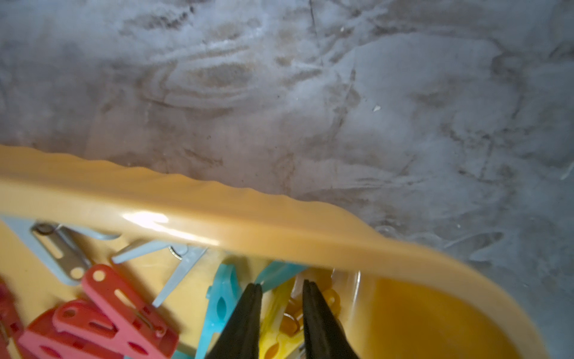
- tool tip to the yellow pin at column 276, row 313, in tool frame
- Left 0.4 centimetres, then down 1.2 centimetres, then back 0.1 centimetres.
